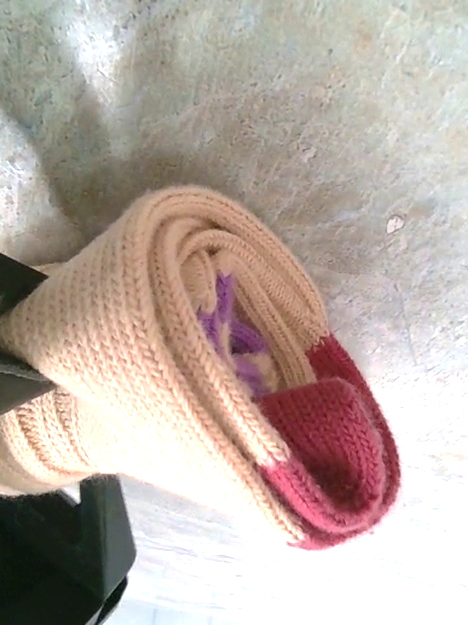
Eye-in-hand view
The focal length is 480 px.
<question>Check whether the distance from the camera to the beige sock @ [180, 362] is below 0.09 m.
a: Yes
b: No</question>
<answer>a</answer>
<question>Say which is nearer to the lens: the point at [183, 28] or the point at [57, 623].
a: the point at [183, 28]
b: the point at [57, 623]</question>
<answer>a</answer>
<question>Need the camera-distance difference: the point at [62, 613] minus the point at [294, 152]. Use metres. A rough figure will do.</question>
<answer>0.05 m</answer>
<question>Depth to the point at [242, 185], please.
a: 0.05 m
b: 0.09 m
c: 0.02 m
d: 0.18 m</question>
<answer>b</answer>
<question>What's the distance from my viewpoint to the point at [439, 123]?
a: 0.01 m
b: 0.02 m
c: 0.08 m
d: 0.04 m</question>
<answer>c</answer>
